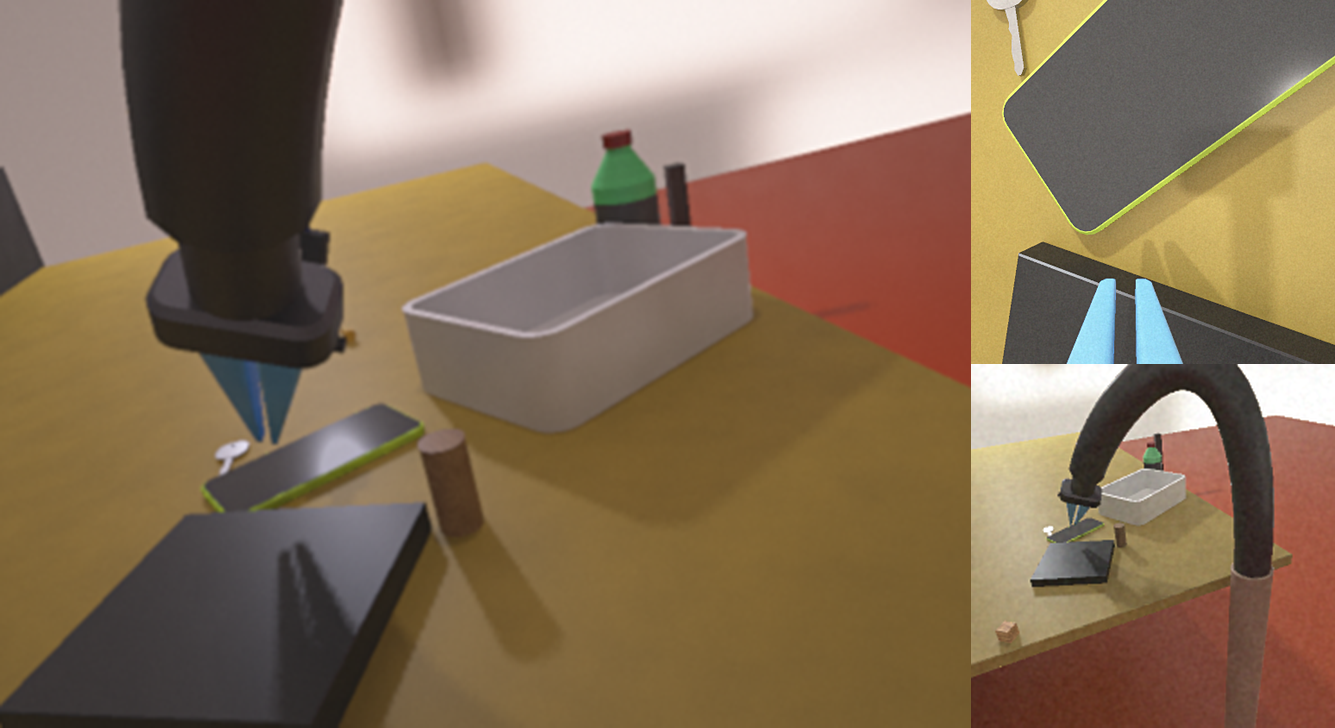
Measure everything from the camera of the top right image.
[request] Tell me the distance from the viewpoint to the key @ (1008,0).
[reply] 0.170 meters
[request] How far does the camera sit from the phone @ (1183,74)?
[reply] 0.146 meters
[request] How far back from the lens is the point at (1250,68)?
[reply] 0.139 meters
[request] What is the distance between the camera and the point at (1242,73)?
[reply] 0.140 meters
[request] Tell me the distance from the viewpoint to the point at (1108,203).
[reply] 0.162 meters
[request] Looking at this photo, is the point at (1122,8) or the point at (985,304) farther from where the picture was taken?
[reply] the point at (985,304)
